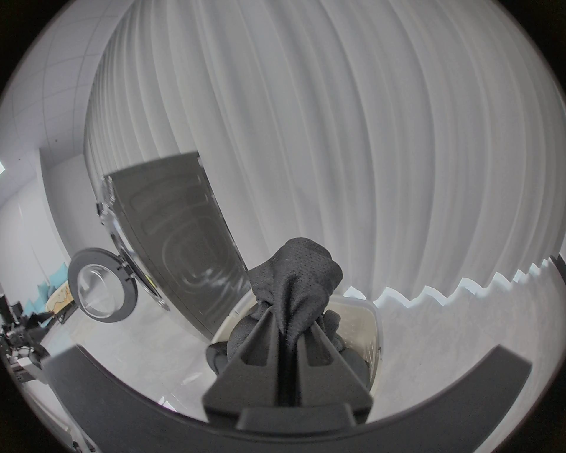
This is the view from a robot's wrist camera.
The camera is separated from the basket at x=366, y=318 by 33.0 cm.
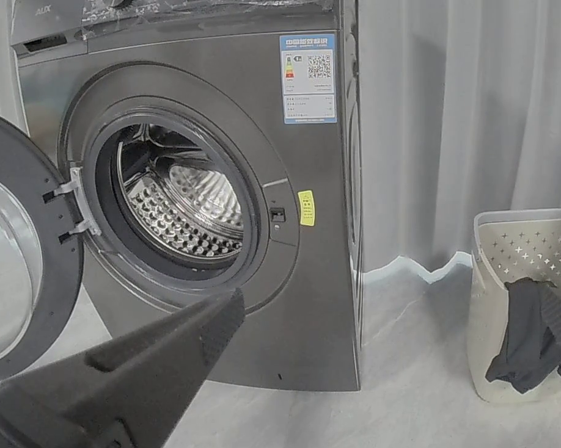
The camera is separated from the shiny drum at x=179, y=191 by 87.7 cm.
